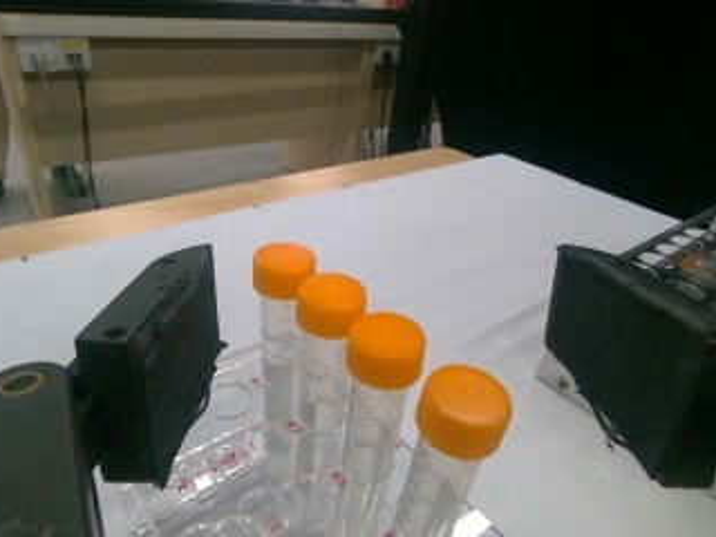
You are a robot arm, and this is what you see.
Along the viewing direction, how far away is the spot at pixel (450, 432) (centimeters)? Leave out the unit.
10.8
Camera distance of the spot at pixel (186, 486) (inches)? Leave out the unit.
8.0
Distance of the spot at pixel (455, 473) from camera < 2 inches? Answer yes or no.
No.
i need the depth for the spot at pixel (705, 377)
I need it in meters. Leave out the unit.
0.072
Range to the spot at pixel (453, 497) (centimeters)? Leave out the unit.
12.2
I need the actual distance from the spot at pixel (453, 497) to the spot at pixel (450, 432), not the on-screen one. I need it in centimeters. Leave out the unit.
2.5
